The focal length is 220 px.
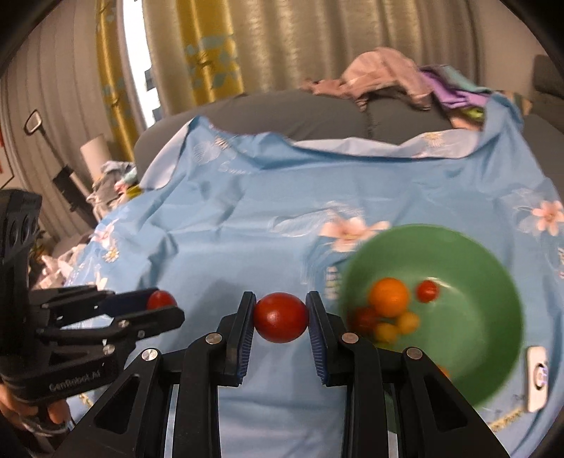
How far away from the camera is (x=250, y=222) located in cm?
33.9

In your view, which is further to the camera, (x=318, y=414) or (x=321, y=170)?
(x=321, y=170)

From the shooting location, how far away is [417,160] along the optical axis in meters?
0.456

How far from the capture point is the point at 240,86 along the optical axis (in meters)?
0.832

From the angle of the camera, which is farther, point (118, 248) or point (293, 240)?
point (118, 248)

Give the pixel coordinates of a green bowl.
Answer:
(468,257)

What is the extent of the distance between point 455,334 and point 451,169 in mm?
407

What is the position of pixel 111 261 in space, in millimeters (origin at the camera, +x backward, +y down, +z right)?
(-353, 41, -356)

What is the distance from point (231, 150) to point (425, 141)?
1.696 ft

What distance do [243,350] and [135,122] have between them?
1193 mm

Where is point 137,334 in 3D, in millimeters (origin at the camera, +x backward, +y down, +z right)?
(-101, 56, -86)

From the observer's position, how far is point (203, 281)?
11.83 inches

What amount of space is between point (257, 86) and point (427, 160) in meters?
0.786

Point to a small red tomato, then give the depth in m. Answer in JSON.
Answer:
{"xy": [427, 291], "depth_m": 0.208}

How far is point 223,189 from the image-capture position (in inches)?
17.72

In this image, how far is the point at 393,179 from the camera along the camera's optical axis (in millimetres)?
426

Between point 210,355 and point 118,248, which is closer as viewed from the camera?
point 210,355

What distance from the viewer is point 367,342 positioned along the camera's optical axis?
2.90 inches

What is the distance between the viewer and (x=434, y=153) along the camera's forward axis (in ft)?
1.370
